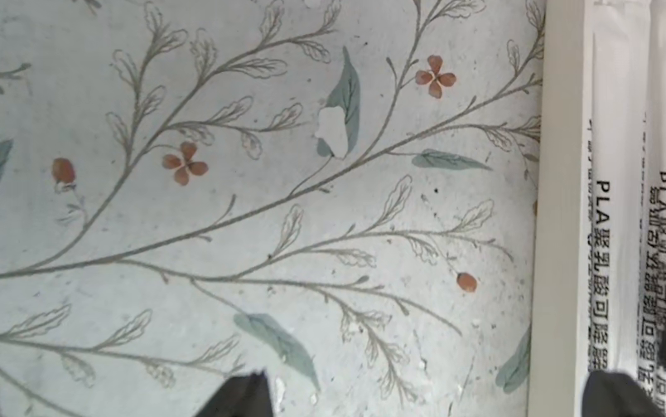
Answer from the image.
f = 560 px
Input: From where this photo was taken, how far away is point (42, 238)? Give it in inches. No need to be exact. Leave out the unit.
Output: 7
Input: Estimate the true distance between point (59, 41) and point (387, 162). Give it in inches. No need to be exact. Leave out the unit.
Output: 4
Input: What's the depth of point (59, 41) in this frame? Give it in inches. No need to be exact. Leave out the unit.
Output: 7
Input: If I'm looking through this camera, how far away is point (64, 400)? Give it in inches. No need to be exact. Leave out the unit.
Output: 7
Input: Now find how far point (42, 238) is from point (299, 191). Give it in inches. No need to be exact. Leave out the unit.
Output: 3
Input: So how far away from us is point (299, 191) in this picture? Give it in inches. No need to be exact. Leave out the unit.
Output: 7
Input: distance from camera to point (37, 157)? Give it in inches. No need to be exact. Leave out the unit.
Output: 7
